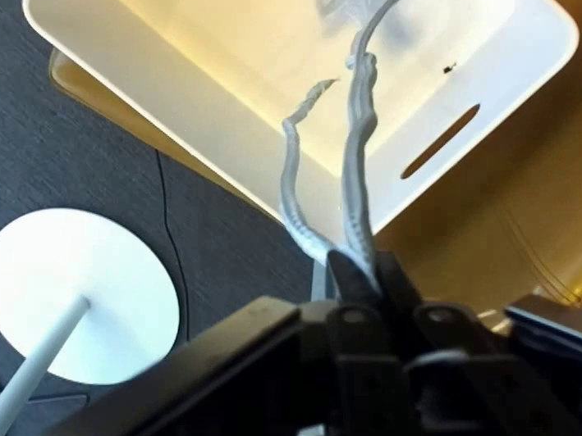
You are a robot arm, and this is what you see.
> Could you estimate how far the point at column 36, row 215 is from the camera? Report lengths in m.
around 1.587 m
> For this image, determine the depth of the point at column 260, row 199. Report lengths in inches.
around 22.7 in
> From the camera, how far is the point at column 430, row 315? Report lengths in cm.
around 13.2 cm
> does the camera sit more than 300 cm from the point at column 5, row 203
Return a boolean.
false
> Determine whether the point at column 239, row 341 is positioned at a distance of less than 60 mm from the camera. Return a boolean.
false
